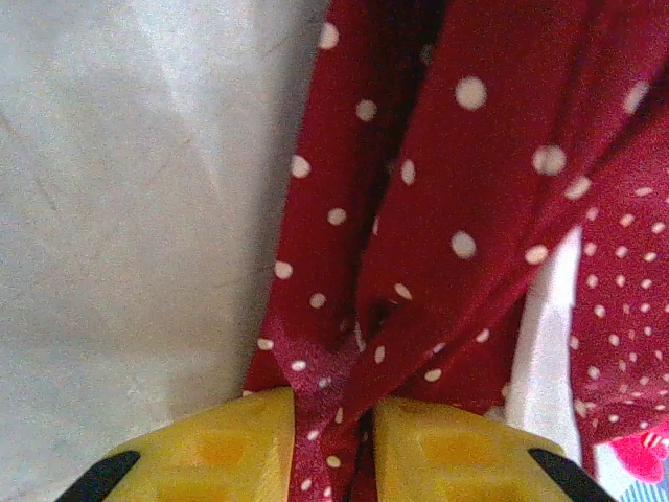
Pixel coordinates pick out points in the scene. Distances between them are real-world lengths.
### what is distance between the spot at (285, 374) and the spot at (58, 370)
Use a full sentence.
The direct distance between the spot at (285, 374) and the spot at (58, 370) works out to 1.5 inches.

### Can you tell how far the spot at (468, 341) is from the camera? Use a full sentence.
The camera is separated from the spot at (468, 341) by 2.8 inches.

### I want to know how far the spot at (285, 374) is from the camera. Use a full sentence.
The spot at (285, 374) is at a depth of 3.1 inches.

